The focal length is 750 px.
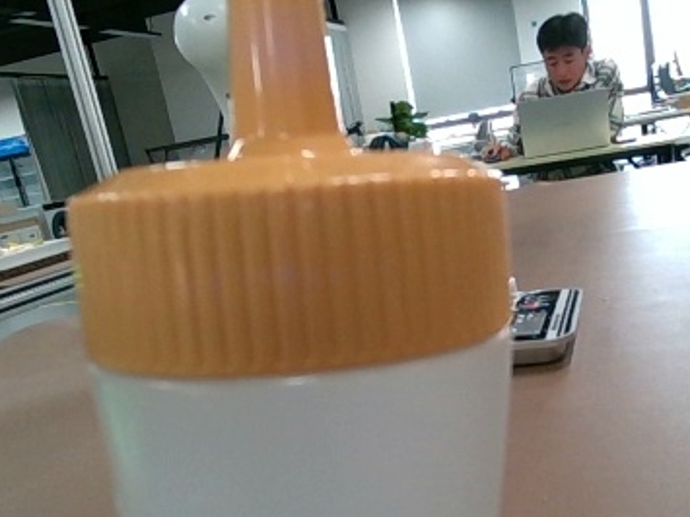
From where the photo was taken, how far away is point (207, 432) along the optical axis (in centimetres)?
7.2

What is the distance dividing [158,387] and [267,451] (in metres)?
0.012

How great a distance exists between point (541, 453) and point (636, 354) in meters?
0.150

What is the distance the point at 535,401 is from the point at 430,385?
1.267 ft

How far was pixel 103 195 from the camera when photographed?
0.076 meters

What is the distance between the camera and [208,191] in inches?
2.78

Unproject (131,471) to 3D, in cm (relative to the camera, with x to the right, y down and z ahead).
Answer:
(-2.2, 2.2, 7.8)

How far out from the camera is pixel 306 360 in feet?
0.228

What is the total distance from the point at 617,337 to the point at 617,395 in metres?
0.114

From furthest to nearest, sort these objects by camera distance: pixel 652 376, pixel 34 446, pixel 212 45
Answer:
pixel 212 45, pixel 34 446, pixel 652 376

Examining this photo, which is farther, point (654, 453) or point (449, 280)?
point (654, 453)

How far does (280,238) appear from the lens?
0.069 m

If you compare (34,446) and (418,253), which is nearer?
(418,253)

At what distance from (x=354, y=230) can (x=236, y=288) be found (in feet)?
0.039

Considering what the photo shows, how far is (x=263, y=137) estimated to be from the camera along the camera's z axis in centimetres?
8.5

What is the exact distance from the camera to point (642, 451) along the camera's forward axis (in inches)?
13.53

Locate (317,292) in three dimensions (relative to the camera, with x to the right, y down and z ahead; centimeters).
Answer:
(-0.2, 0.3, 6.9)

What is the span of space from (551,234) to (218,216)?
3.256 feet

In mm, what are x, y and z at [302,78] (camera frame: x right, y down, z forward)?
(-4, -20, 87)

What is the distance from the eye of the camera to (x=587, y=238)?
93.2 centimetres

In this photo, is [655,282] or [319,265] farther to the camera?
[655,282]

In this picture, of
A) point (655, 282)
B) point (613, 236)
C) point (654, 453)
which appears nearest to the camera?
point (654, 453)

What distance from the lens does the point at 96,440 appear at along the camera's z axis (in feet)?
1.731
